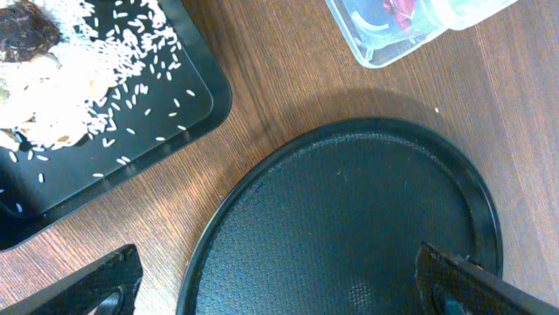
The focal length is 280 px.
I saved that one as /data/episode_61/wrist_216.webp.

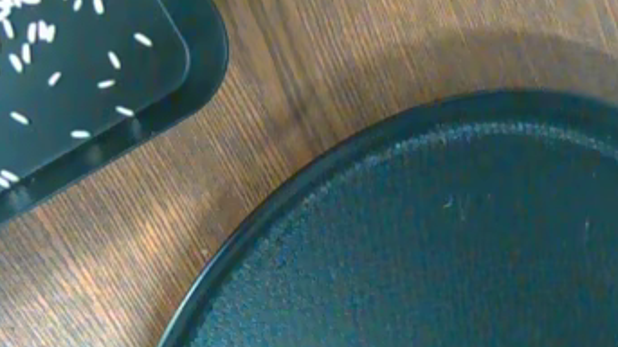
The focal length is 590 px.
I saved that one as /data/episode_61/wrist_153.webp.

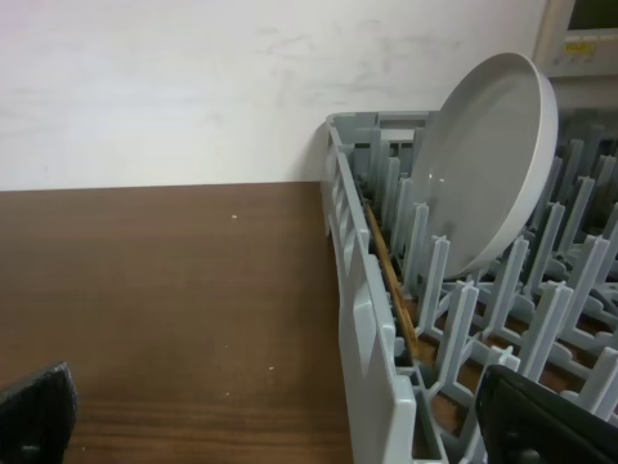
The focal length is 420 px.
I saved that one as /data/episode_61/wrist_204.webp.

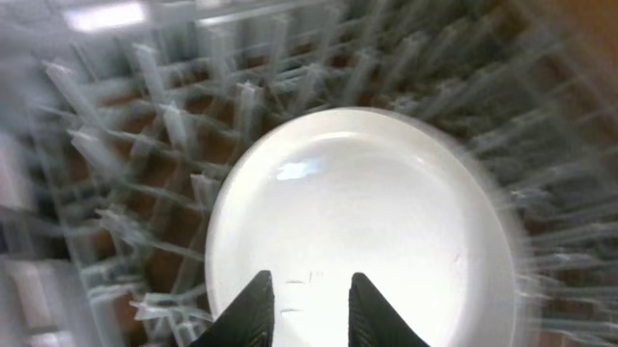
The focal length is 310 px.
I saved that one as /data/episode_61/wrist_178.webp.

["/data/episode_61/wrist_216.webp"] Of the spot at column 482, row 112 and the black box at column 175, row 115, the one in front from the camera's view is the black box at column 175, row 115.
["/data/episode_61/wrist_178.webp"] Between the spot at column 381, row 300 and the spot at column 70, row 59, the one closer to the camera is the spot at column 381, row 300.
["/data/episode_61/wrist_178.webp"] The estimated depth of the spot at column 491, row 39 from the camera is 0.36 m.
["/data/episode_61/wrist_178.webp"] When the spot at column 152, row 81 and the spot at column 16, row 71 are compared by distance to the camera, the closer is the spot at column 16, row 71.
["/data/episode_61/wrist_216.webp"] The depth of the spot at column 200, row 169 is 0.24 m.
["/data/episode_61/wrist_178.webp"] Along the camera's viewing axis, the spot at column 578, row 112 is 0.32 m out.
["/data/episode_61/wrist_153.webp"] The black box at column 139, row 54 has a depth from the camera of 0.23 m.
